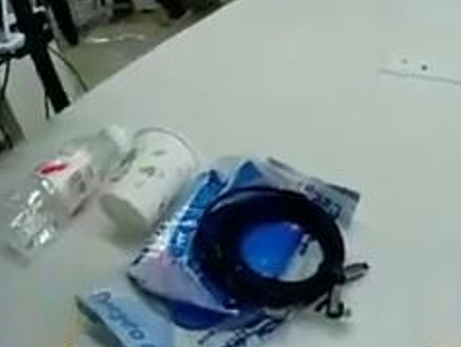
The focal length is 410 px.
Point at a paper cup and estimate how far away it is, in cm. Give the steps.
Position in the image: (162, 166)
Edge pixels: (114, 222), (178, 137)
Size in the image = sqrt((178 - 114)^2 + (222 - 137)^2) = 106 px
Actual size ≈ 9.7 cm
Depth = focal length * actual size / size in the image = 410 * 9.7 / 106 = 37.5 cm
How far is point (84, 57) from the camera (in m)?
3.463
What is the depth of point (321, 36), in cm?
67.4
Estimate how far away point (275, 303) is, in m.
0.264
